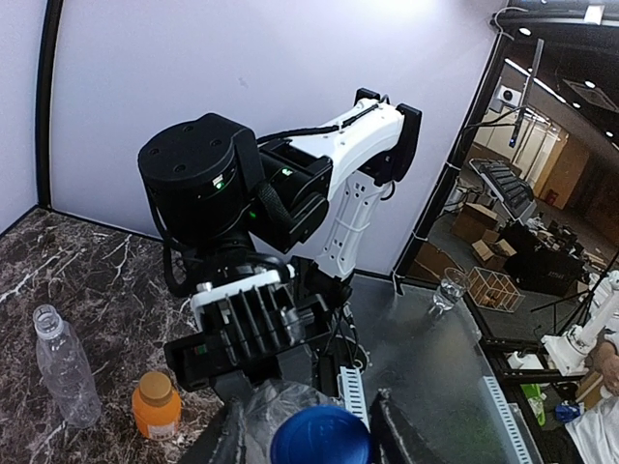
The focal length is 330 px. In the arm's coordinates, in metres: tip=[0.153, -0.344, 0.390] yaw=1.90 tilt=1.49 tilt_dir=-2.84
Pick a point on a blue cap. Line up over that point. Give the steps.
Blue cap: at (321, 434)
Where the gripper would land: (309, 409)
Gap right in the picture ≈ 0.001 m
Gap up in the picture ≈ -0.012 m
Picture right, in the arm's axes = (cos(yaw), sin(yaw)) = (cos(1.90), sin(1.90)) = (-0.323, 0.946)
Picture up, in the arm's axes = (-sin(yaw), cos(yaw)) = (-0.946, -0.323)
Move = gap right * picture right + gap up * picture up = 0.001 * (-0.323, 0.946) + (-0.012) * (-0.946, -0.323) = (0.011, 0.005) m
Goal = tip + move = (0.153, -0.344) + (0.011, 0.005) = (0.164, -0.339) m
Distance to move = sqrt(0.011^2 + 0.005^2) = 0.012 m
Already lined up (within 0.02 m)? 0.012 < 0.02, so yes
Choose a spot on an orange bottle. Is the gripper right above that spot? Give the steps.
Orange bottle: at (156, 398)
Where the gripper would land: (309, 409)
Gap right in the picture ≈ -0.095 m
Gap up in the picture ≈ 0.132 m
Picture right, in the arm's axes = (cos(yaw), sin(yaw)) = (cos(1.90), sin(1.90)) = (-0.323, 0.946)
Picture up, in the arm's axes = (-sin(yaw), cos(yaw)) = (-0.946, -0.323)
Move = gap right * picture right + gap up * picture up = -0.095 * (-0.323, 0.946) + 0.132 * (-0.946, -0.323) = (-0.094, -0.133) m
Goal = tip + move = (0.153, -0.344) + (-0.094, -0.133) = (0.059, -0.477) m
Distance to move = sqrt((-0.094)^2 + (-0.133)^2) = 0.163 m
Lined up (within 0.02 m)? 0.163 >= 0.02, so no
